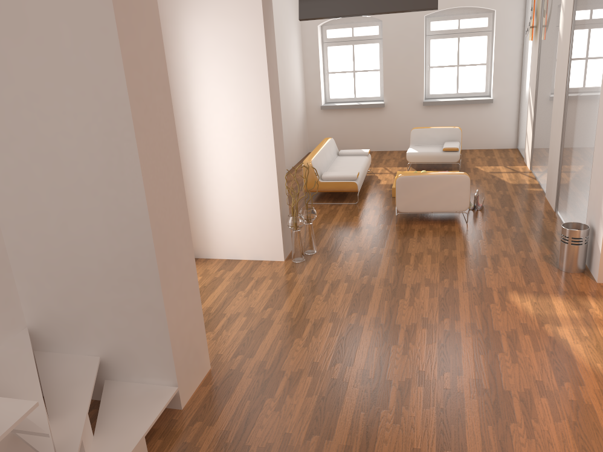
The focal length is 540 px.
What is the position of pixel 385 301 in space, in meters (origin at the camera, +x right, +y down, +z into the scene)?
(0.78, 0.71, 5.00)

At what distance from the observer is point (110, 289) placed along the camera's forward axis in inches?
138

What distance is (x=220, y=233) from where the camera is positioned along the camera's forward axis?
6164 millimetres

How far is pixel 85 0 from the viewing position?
289 centimetres

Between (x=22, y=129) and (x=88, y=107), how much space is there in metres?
0.50

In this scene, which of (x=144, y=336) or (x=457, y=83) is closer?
(x=144, y=336)

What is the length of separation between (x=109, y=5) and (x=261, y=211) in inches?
130

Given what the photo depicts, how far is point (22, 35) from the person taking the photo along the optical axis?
3.05 m

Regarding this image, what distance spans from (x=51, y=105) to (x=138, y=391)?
76.1 inches

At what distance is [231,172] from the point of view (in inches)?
231

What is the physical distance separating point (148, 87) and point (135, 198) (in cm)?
67

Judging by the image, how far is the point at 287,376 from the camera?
4.00 metres

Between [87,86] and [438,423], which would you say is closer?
[87,86]

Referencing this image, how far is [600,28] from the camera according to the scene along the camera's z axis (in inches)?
202

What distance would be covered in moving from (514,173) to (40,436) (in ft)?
26.7

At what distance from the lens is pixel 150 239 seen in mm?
3307

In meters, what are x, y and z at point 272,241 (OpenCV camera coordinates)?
(-0.32, 0.17, 6.04)

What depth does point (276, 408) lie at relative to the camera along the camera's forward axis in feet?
12.0

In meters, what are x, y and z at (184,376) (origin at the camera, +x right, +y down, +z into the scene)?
(-0.82, 1.05, 3.74)

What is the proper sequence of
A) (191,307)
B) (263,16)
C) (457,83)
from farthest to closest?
(457,83)
(263,16)
(191,307)

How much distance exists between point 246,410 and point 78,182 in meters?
1.86

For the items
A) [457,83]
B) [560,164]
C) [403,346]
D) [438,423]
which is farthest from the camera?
[457,83]

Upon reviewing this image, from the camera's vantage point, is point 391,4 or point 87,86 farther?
point 391,4
